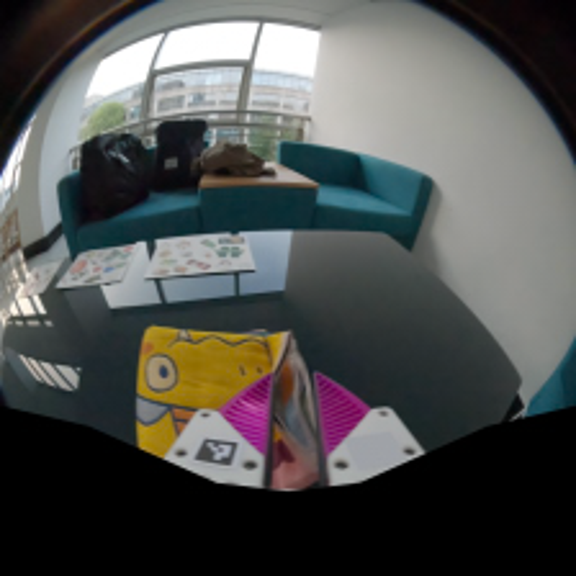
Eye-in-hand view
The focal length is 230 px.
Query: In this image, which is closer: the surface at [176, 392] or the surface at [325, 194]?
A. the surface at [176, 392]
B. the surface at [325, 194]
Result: A
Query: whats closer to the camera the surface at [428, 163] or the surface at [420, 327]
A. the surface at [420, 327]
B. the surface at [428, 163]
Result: A
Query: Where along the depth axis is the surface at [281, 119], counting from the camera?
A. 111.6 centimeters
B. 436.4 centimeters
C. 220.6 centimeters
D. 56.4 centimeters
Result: C
